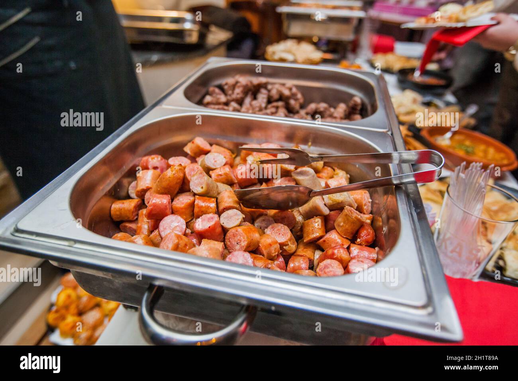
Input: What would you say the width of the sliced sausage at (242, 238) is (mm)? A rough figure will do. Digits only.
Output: 25
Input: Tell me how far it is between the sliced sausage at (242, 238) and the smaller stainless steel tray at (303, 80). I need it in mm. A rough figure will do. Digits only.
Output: 394
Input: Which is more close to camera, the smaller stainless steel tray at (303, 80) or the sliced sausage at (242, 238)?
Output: sliced sausage
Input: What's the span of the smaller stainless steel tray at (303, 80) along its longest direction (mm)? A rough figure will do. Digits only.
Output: 366
